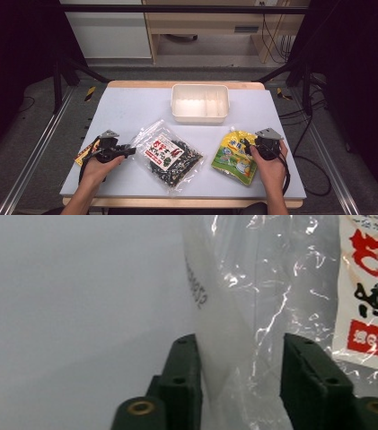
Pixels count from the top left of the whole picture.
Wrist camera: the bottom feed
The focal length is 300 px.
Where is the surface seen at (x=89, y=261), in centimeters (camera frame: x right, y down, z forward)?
(-4.4, -2.7, 13.8)

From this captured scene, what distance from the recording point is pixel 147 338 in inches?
4.91

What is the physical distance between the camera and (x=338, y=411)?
0.220 ft

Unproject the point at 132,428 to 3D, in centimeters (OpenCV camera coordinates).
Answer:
(-1.1, 2.1, 6.0)

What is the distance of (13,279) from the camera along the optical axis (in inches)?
5.04

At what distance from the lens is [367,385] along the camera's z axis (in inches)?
4.51

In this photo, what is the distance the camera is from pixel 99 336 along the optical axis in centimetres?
12.2

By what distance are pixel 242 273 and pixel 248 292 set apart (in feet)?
0.033

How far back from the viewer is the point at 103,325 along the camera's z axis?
125 millimetres

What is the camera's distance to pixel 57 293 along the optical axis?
12.8cm

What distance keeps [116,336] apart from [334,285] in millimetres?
98

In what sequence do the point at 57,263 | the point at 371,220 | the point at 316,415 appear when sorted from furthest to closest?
1. the point at 371,220
2. the point at 57,263
3. the point at 316,415

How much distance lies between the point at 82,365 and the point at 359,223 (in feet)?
0.514

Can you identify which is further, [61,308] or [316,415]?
[61,308]

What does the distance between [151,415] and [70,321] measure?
74mm

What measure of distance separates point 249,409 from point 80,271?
0.303ft

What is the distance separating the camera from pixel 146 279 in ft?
0.456

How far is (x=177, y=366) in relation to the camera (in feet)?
0.261

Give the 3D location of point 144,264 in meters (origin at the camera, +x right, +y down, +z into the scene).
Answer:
(-0.020, -0.027, 0.143)

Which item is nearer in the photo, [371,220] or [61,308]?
[61,308]

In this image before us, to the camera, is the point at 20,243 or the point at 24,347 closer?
the point at 24,347

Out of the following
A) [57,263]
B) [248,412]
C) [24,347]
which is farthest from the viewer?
[57,263]

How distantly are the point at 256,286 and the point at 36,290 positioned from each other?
0.091m
